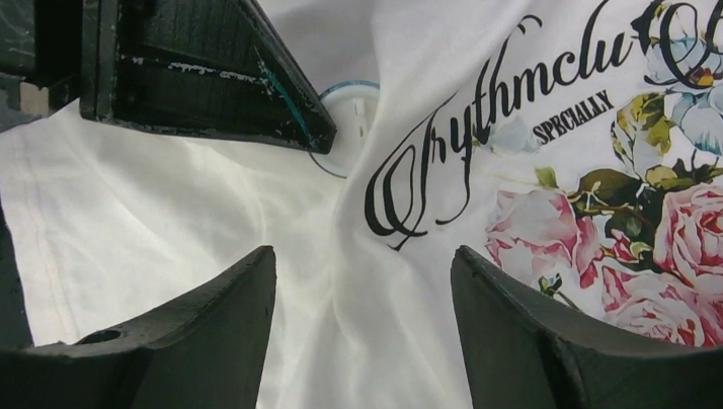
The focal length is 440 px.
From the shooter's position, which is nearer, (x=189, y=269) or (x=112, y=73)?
(x=112, y=73)

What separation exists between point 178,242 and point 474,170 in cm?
16.1

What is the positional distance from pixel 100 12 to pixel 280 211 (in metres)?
0.125

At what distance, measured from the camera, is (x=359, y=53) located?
246 millimetres

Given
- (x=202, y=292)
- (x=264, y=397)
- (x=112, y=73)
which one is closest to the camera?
(x=202, y=292)

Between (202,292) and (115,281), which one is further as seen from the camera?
(115,281)

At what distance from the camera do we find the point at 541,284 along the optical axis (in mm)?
205

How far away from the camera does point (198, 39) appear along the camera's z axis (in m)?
0.149

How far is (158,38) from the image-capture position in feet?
0.480

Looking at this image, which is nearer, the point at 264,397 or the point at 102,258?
the point at 264,397

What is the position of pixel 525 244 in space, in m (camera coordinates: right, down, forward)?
(0.079, 0.019, 0.210)

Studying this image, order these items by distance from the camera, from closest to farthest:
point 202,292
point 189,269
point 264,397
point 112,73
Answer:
point 202,292, point 112,73, point 264,397, point 189,269

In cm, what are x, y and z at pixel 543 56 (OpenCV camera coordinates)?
(9.6, -7.8, 22.9)

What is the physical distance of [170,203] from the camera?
243 mm

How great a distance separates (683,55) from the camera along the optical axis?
21.6cm

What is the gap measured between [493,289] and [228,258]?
163mm

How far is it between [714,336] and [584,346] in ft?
0.583

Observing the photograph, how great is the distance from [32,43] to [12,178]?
191mm

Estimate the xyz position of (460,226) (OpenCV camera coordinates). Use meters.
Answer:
(0.049, 0.011, 0.216)

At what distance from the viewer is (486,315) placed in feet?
0.345

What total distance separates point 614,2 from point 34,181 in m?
0.343

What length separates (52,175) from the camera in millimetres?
260

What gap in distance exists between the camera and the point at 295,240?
228 mm
